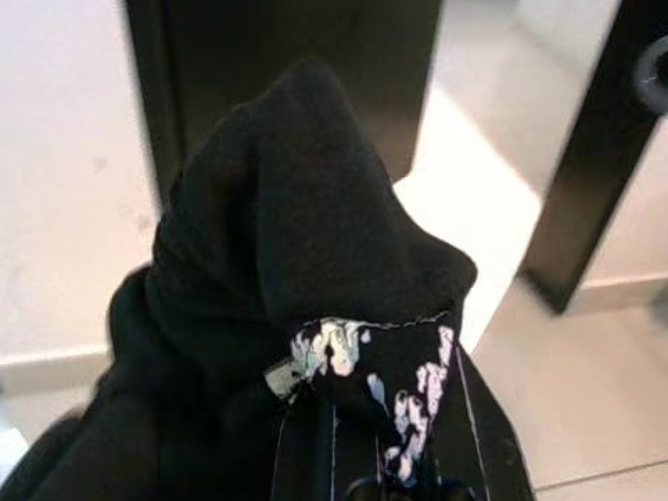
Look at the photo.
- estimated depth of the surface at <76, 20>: 0.587 m
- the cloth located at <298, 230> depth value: 0.079 m
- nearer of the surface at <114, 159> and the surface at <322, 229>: the surface at <322, 229>
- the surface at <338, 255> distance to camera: 0.078 m
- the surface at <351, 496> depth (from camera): 0.066 m
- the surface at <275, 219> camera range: 0.081 m
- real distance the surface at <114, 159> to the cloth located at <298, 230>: 0.686 m
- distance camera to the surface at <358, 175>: 0.082 m
